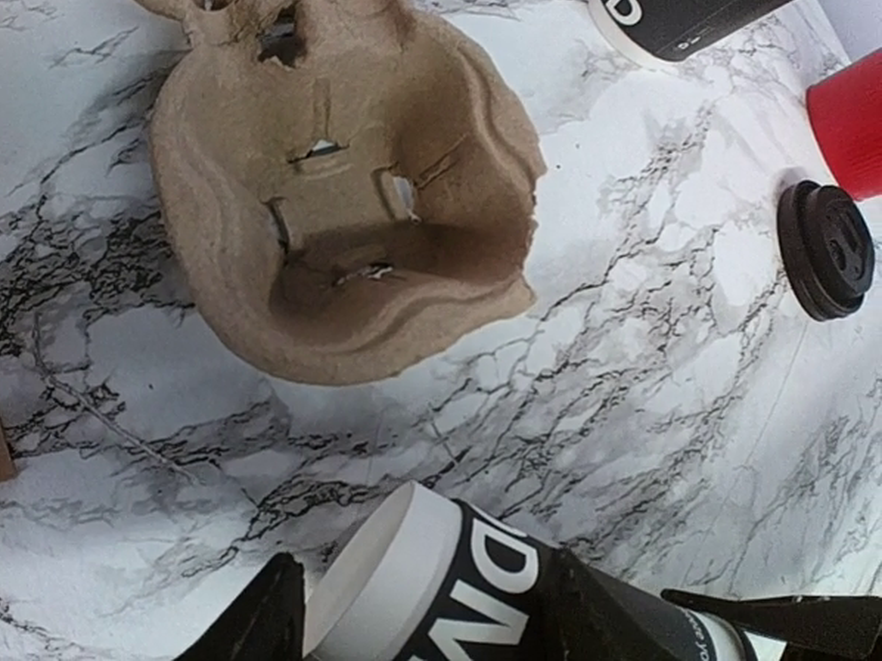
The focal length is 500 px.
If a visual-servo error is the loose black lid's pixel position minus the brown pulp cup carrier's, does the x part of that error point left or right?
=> right
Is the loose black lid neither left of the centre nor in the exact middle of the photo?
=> yes
